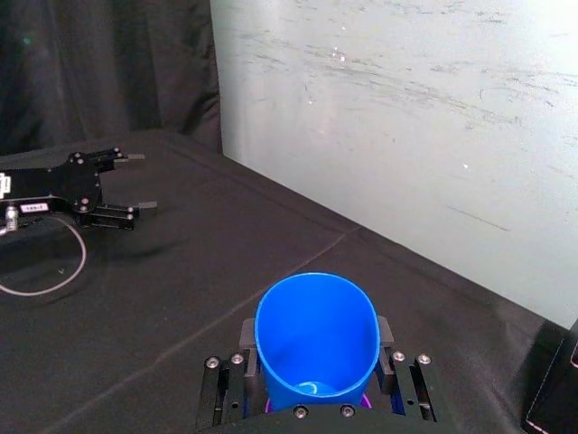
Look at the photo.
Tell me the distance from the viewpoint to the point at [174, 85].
86.5 cm
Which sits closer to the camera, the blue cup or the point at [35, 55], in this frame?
the blue cup
